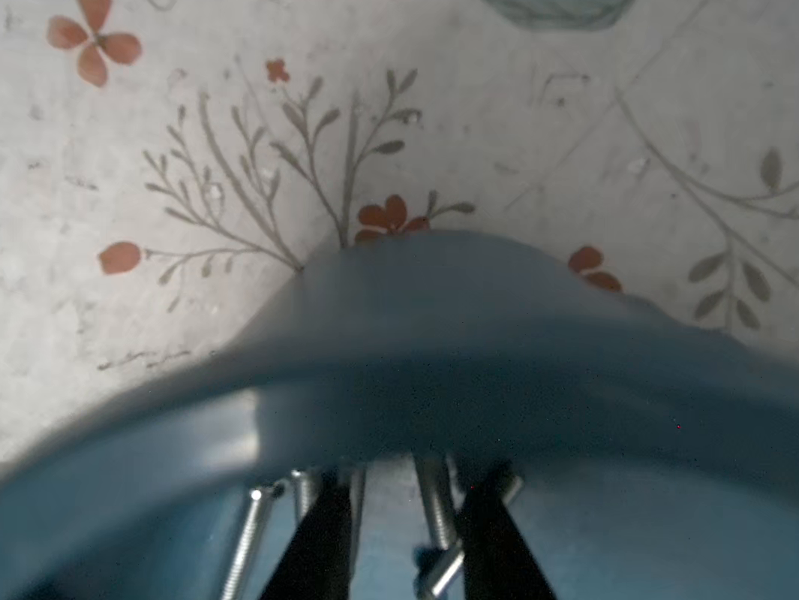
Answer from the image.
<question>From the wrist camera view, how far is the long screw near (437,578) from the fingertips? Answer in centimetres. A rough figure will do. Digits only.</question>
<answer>2</answer>
